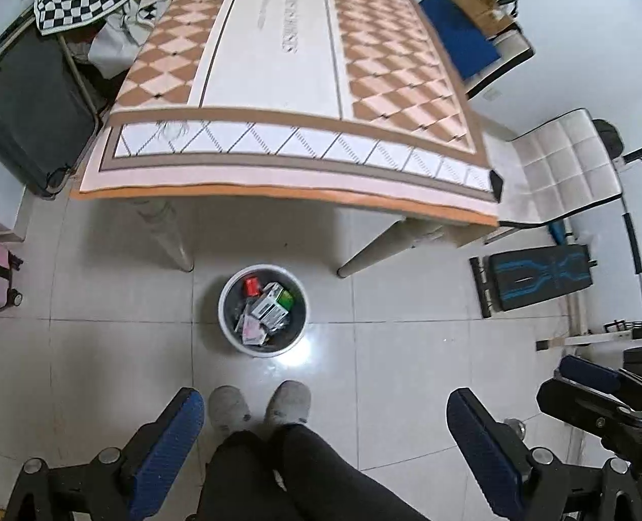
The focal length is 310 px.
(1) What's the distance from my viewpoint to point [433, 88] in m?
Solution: 0.571m
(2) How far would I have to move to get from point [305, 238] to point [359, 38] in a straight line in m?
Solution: 0.741m
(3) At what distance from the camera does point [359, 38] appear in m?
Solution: 0.555m
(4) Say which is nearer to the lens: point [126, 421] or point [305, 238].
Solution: point [126, 421]
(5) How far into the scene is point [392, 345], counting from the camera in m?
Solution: 1.145m
